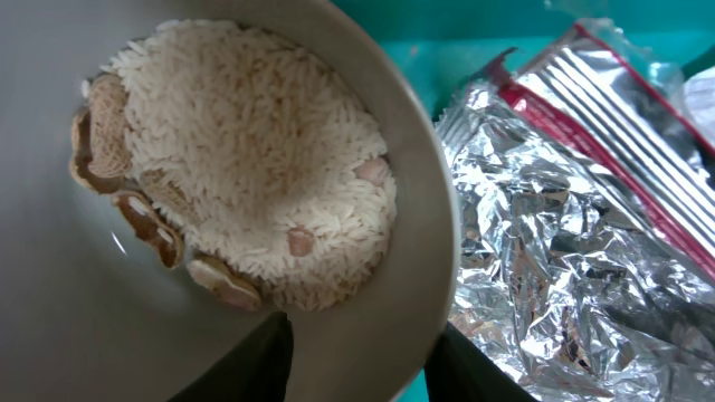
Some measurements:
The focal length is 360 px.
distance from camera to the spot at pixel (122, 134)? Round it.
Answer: It's roughly 0.09 m from the lens.
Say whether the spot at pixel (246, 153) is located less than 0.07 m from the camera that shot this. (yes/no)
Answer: No
